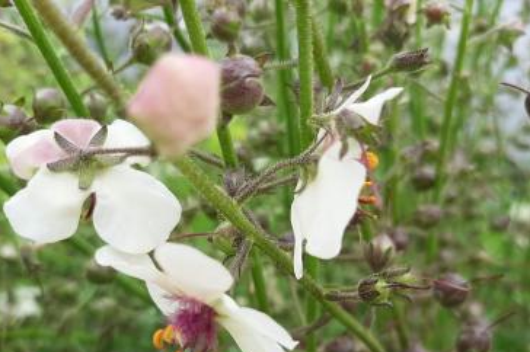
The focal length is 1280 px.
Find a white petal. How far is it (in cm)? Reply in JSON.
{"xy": [329, 201], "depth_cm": 14.3}
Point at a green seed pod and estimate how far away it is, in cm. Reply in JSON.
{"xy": [10, 122], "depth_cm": 17.5}
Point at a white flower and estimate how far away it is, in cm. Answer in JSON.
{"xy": [203, 309], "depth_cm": 15.7}
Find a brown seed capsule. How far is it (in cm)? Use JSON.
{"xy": [240, 85], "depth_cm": 14.7}
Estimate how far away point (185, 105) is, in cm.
11.6
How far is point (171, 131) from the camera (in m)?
0.117
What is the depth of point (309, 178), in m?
0.146
